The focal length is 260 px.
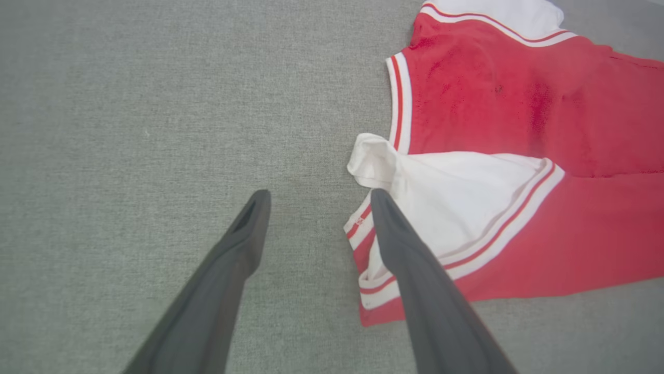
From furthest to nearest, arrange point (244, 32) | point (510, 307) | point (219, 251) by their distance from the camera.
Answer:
1. point (244, 32)
2. point (510, 307)
3. point (219, 251)

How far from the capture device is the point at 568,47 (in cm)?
22.3

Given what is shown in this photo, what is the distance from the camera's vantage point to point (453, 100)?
19.5 cm

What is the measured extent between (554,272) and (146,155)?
0.296 metres

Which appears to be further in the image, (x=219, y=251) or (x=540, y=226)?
(x=540, y=226)

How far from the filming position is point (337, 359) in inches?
6.05

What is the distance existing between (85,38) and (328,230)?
0.251 m

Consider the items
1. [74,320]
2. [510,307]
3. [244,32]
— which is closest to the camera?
[74,320]

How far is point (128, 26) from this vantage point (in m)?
0.204

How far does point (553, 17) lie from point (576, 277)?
0.278 meters

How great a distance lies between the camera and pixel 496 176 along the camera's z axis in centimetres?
16.7

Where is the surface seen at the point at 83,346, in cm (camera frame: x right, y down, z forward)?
(-14.4, 9.8, 13.8)

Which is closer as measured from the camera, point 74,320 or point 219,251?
point 219,251

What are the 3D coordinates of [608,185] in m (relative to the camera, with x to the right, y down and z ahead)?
(0.225, 0.006, 0.194)

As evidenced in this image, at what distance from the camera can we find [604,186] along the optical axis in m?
0.193

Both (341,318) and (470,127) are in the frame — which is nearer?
(341,318)

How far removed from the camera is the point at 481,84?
0.193m

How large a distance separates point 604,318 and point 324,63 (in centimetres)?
30.1

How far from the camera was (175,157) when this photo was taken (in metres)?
0.172

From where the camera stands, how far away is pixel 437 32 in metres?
0.207

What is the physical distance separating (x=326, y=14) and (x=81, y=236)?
0.251 m

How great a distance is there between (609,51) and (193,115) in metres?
0.379

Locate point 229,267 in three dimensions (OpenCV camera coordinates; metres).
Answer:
(-0.028, 0.025, 0.070)
